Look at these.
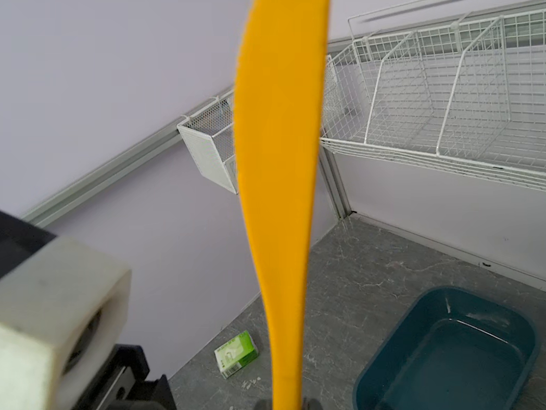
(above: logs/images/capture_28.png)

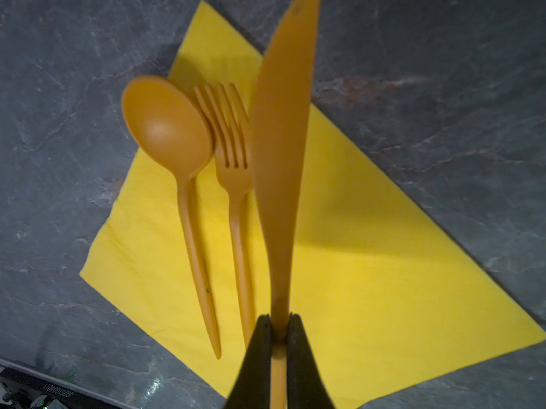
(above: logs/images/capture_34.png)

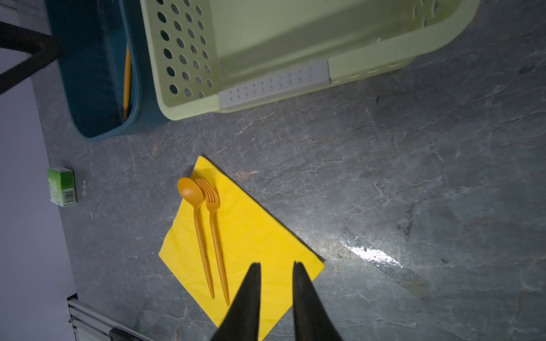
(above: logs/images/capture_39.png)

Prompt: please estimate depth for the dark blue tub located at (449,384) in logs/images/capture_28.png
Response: 19in

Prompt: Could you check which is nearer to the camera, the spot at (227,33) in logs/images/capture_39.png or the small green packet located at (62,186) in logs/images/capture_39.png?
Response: the spot at (227,33) in logs/images/capture_39.png

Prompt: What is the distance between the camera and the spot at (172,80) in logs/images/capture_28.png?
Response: 25in

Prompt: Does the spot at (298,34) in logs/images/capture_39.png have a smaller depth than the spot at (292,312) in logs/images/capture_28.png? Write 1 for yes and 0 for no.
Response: 0

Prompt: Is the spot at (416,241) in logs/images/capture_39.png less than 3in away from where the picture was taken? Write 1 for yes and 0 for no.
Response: 0

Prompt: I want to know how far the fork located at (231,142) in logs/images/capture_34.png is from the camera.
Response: 4in

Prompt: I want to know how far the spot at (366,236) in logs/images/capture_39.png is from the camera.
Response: 8in

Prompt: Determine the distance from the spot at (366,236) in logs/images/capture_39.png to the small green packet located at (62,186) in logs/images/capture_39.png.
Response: 24in

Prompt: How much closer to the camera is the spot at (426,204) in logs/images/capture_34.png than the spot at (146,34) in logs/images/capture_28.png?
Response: 20in

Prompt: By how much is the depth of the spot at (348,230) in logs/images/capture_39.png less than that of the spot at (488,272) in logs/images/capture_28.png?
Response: 16in

